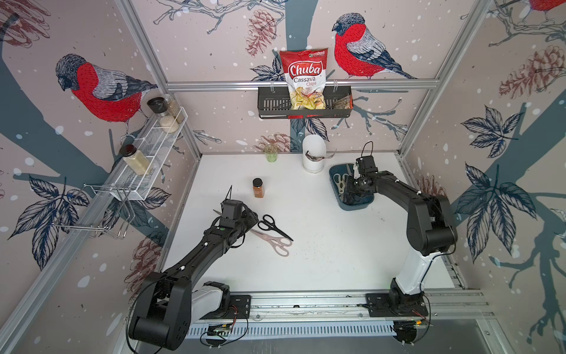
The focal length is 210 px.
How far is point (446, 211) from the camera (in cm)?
51.9
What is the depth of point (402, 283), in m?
0.636
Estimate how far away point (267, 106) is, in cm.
95.2
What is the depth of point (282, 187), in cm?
106.9
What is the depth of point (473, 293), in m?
0.783
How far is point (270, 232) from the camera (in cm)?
92.9
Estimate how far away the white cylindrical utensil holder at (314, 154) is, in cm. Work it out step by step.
Endpoints: (314, 134), (314, 173)
True size ≈ 20.6 cm
Apparent size = 173 - 134 = 39 px
Depth = focal length × true size / apparent size = 210 × 20.6 / 39 = 110.9 cm
